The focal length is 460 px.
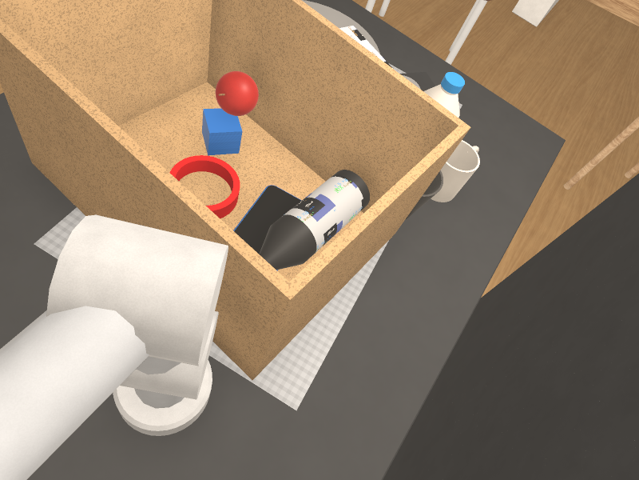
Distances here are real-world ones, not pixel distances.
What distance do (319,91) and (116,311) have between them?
447 millimetres

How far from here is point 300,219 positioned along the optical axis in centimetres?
56.8

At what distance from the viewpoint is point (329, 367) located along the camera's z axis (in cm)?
55.7

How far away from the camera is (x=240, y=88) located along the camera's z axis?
619 mm

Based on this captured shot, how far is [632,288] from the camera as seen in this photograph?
24.60 inches

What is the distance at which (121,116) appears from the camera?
2.144 ft

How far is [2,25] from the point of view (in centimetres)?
41.7

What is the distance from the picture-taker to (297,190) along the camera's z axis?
68.2 cm

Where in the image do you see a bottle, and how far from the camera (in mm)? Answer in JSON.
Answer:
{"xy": [315, 220], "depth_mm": 573}

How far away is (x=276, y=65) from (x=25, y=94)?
0.303 m

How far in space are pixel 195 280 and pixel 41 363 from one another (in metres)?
0.080

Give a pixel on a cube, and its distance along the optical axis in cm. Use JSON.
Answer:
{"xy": [220, 132], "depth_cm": 64.3}

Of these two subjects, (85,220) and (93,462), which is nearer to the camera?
(85,220)

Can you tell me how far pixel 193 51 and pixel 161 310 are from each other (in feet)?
1.797

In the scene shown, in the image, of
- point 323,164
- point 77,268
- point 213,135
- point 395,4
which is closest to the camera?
point 77,268

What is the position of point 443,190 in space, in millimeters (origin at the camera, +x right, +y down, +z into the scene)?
(193, -76, 722)

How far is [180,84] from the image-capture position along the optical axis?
2.319 ft

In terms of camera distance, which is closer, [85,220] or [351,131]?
[85,220]

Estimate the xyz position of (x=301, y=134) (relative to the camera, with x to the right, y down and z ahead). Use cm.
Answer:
(-2.6, -15.5, 67.8)
